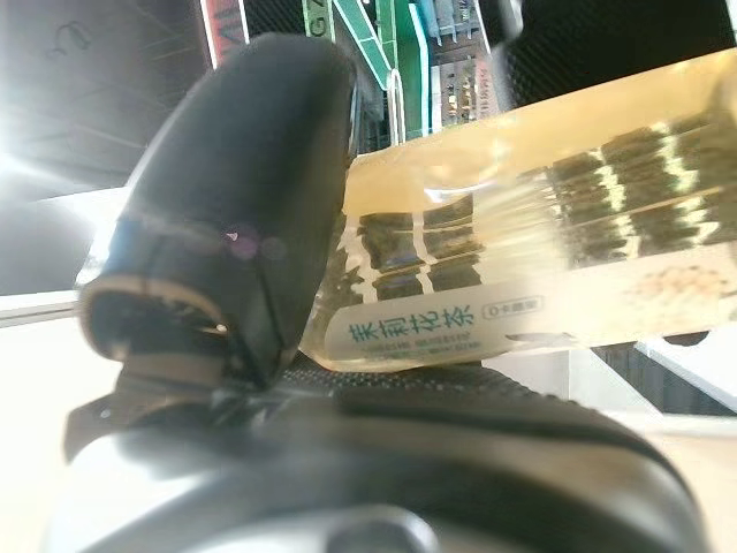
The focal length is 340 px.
> What's the z-distance of pixel (187, 366) from the camera? Give it in metres. Roughly is fine.
0.06 m
